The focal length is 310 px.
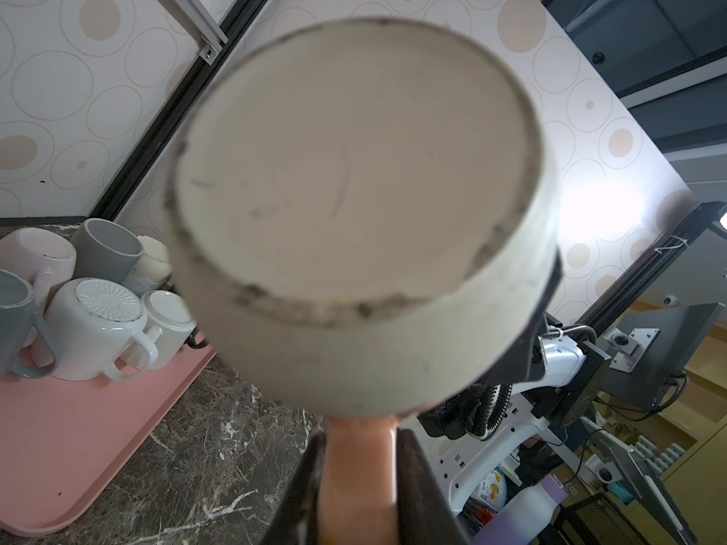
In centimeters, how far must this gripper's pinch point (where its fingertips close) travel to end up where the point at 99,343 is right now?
39.3

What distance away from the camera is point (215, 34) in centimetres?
56.6

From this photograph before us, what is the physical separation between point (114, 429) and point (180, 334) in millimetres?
128

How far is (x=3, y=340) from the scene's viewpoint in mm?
274

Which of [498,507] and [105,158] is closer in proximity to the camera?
[105,158]

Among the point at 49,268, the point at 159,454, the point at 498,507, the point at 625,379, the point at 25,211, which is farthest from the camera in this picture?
the point at 498,507

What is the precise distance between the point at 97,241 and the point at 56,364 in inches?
5.85

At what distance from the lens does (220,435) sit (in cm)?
45.7

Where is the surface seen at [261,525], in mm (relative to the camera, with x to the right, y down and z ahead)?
(-134, 310, 399)

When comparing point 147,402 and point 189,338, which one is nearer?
point 147,402

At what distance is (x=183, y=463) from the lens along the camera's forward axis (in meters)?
0.387

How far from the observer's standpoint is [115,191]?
0.648 meters

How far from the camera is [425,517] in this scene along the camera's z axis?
0.061m

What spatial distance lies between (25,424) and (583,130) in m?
1.011

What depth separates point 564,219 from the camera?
0.724 m

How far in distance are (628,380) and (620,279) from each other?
227mm

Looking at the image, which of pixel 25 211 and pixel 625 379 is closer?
pixel 25 211

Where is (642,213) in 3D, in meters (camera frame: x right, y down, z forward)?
(0.659, -0.132, 0.727)

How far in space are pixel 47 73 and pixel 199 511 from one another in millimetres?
571

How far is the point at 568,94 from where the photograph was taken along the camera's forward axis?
0.669m

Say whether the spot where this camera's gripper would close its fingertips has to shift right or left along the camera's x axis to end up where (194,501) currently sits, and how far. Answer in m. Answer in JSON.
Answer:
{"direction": "left", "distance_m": 0.200}

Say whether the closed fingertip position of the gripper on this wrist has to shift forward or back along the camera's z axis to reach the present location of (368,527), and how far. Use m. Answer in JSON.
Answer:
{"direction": "back", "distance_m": 0.031}

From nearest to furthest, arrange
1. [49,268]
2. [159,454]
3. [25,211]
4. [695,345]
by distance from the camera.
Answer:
[49,268]
[159,454]
[25,211]
[695,345]

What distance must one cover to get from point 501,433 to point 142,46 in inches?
31.02

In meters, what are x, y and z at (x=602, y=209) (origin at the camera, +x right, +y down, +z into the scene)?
(0.562, -0.140, 0.722)

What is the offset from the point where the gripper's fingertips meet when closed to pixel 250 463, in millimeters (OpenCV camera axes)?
(-168, 217, 365)

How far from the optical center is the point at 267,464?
1.573 ft
